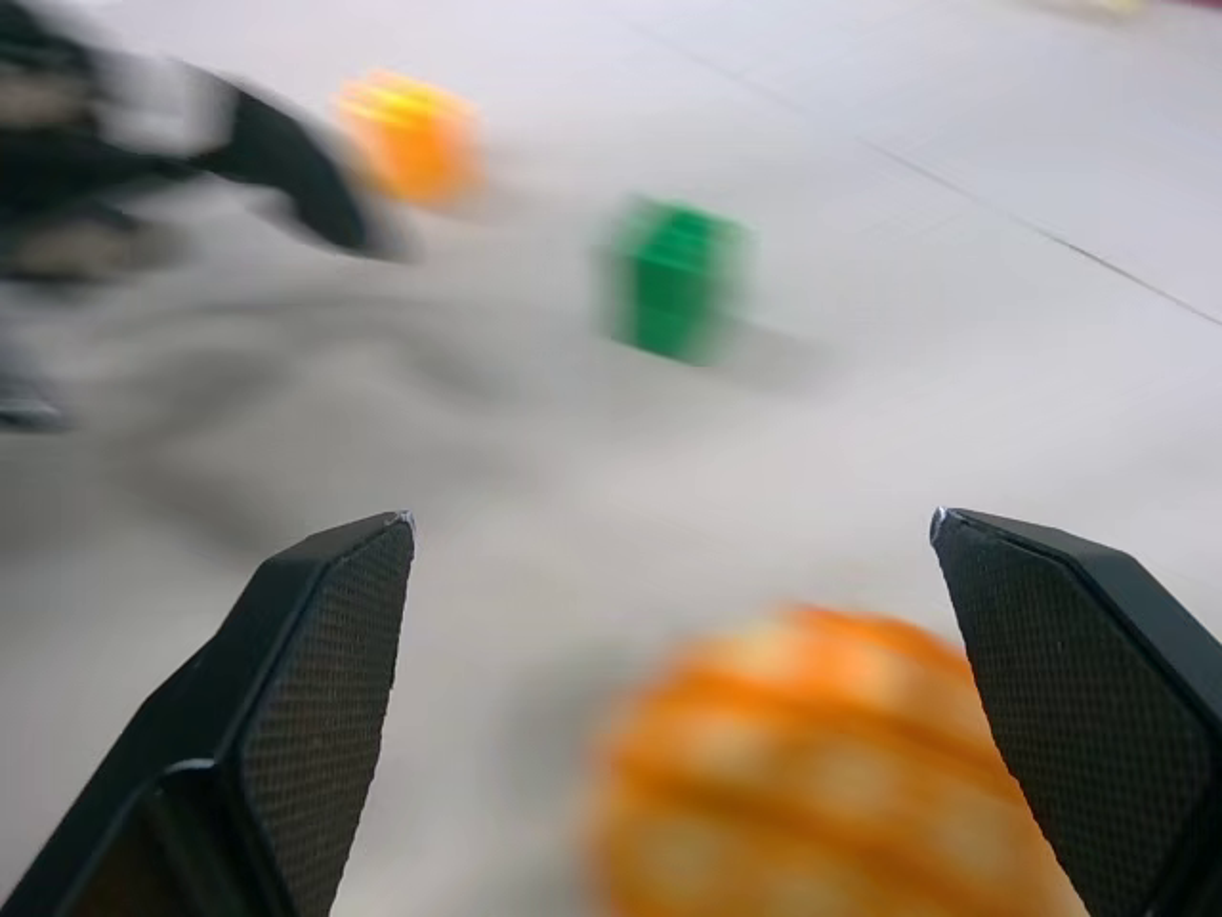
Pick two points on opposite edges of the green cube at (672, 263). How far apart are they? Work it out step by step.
Actual span ≈ 4.9 cm
Endpoints: (662, 355), (679, 205)
Apparent span = √((679 − 662)² + (355 − 205)²) = 151 px
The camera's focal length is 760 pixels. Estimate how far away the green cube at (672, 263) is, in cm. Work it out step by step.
Depth = focal length × actual span ÷ apparent span = 760 × 4.9 ÷ 151 = 24.7 cm
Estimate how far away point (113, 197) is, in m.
0.191
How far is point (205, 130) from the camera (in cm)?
18.4
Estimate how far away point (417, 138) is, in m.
0.311
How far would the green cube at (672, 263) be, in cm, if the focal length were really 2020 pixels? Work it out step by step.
Depth = focal length × actual span ÷ apparent span = 2020 × 4.9 ÷ 151 = 65.5 cm
